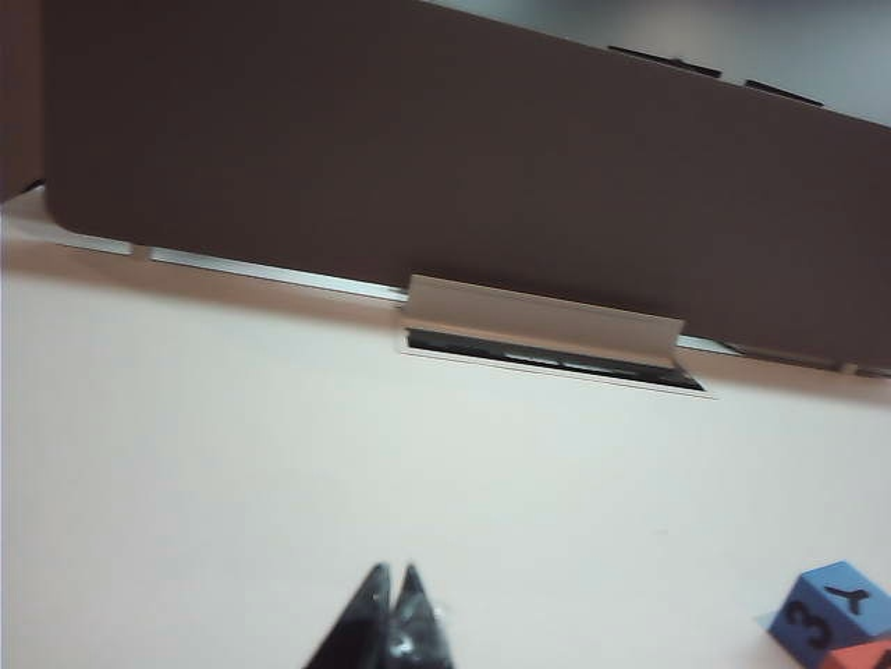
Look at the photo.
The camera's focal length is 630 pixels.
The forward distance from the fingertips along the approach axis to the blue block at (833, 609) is 0.195 metres.
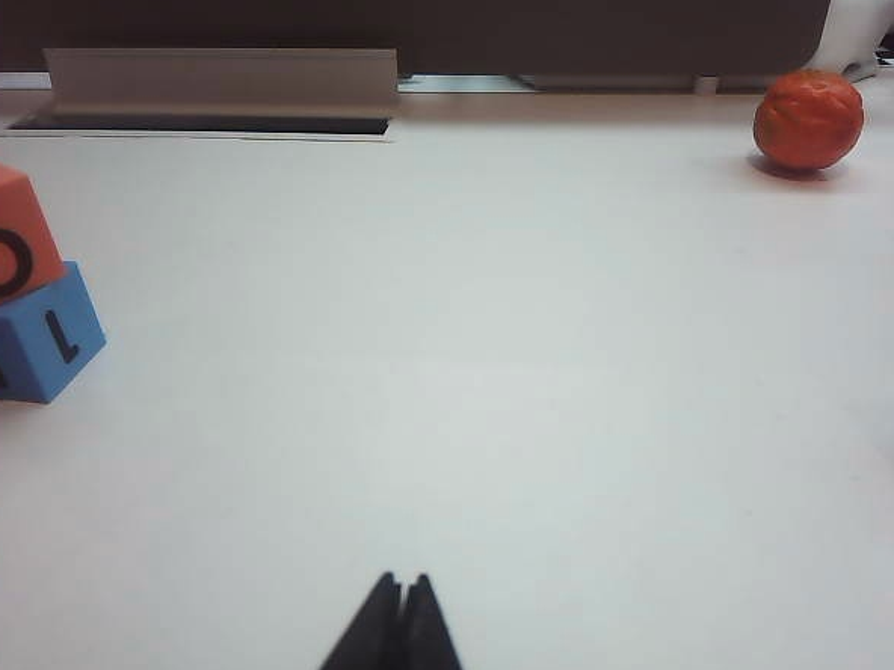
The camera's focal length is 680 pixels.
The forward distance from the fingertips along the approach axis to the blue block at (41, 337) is 0.209 metres.
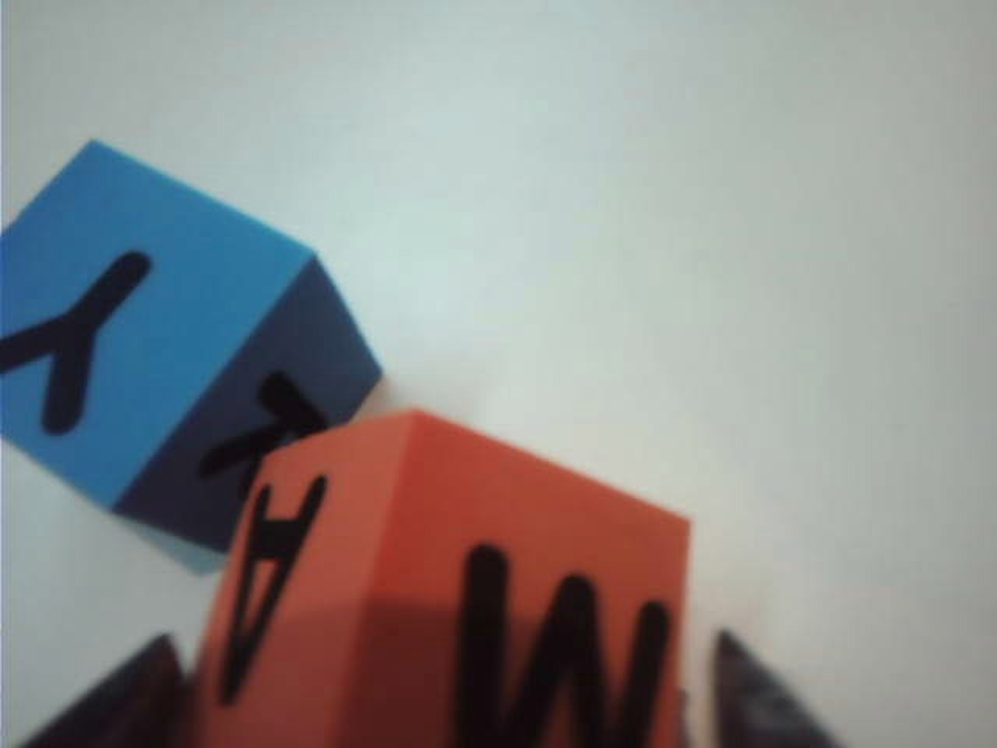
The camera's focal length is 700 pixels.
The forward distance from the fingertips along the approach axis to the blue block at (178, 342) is 0.032 metres.
